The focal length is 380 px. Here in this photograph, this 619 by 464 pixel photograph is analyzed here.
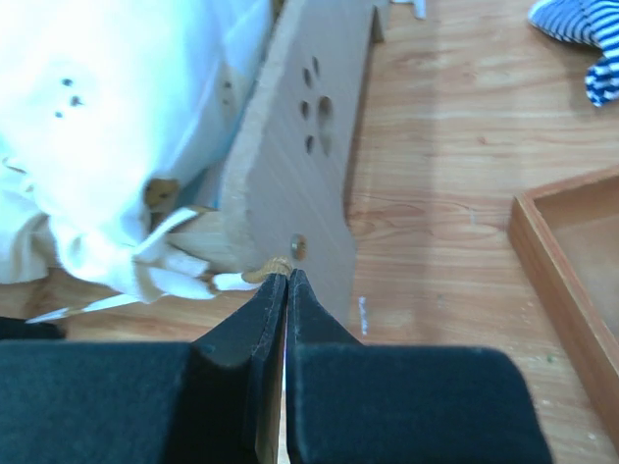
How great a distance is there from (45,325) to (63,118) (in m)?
0.230

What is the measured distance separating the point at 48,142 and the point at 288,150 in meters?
0.108

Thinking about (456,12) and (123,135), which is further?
(456,12)

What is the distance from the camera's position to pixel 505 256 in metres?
0.246

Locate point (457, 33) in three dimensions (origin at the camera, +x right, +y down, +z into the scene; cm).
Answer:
(14.4, -19.3, 36.9)

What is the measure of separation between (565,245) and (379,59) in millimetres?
253

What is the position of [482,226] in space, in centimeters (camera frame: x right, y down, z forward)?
(11.8, -0.4, 26.2)

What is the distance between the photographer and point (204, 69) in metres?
0.187

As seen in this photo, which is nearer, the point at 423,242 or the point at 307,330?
the point at 307,330

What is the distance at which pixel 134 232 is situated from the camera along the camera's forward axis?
0.173 meters

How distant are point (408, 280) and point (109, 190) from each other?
0.616 ft

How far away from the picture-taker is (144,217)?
17.1 centimetres

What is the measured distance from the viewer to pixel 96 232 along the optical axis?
17.5 cm

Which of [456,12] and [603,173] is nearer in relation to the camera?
[603,173]

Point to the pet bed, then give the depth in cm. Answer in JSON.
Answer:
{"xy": [308, 163], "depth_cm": 19.6}

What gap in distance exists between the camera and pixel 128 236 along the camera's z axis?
0.566ft

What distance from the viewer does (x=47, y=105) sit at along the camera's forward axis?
0.545 ft

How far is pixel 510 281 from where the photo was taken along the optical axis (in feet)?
0.780
